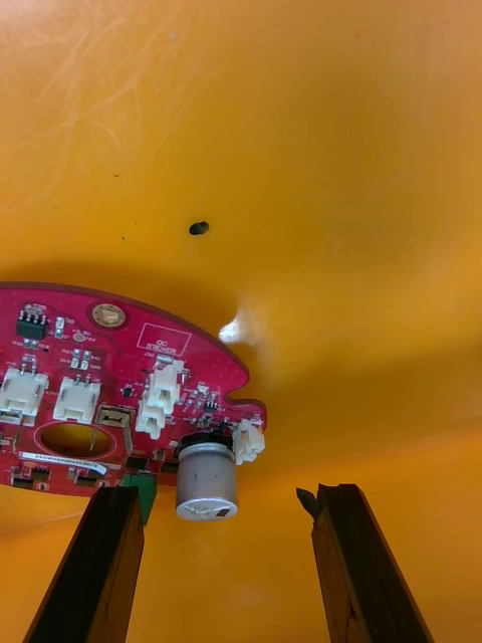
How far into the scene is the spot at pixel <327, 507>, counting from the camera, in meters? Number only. 0.091
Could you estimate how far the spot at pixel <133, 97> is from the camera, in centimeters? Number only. 6.8
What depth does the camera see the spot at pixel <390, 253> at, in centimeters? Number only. 9.0
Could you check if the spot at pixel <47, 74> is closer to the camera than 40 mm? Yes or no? No.
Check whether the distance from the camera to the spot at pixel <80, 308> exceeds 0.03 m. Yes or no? Yes.
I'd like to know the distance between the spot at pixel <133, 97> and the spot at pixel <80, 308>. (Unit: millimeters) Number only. 38
